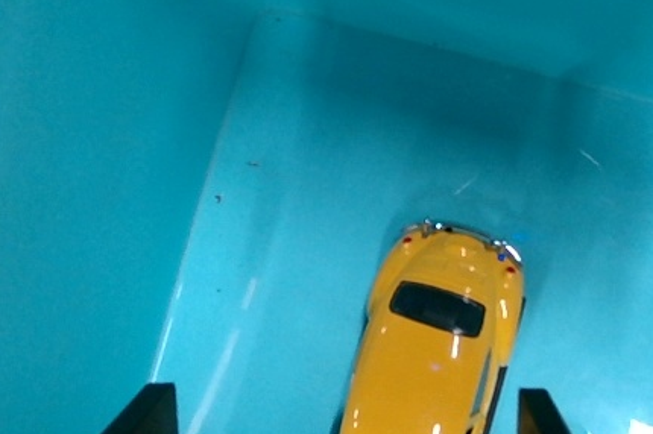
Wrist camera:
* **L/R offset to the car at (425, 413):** Right 0.021 meters.
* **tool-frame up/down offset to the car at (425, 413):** Down 0.004 meters.
